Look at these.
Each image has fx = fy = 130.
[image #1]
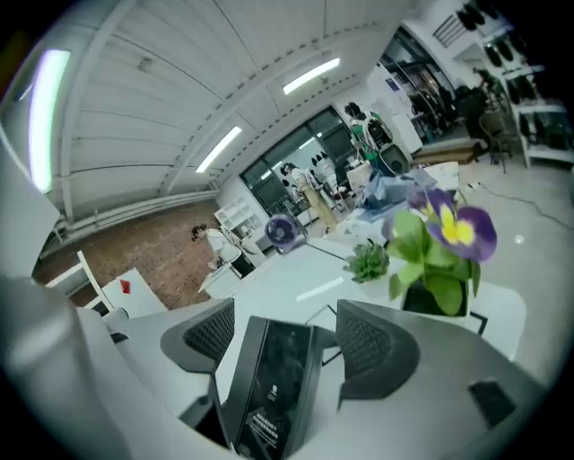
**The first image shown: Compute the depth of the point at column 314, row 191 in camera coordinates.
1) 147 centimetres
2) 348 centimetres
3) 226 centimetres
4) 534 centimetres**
3

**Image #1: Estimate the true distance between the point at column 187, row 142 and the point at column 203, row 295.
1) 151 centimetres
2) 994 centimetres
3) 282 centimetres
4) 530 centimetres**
3

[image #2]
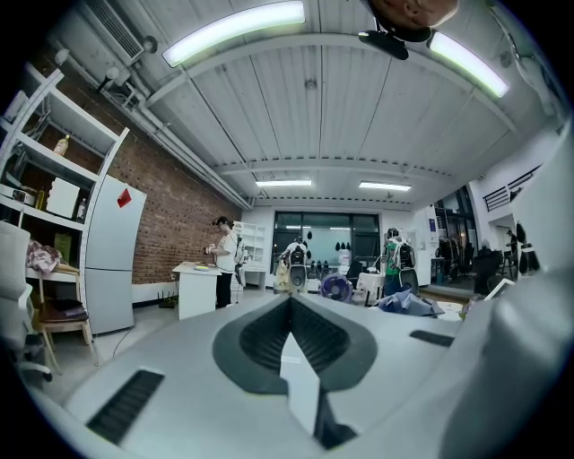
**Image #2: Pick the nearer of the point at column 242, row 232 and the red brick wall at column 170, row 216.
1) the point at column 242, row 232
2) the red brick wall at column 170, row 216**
2

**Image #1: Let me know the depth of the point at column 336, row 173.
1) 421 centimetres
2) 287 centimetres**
2

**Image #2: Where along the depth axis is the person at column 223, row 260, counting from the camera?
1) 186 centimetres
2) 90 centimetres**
1

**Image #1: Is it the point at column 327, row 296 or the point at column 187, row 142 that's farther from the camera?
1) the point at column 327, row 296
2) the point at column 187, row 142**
2

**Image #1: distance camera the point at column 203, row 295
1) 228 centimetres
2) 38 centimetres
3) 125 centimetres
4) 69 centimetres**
1

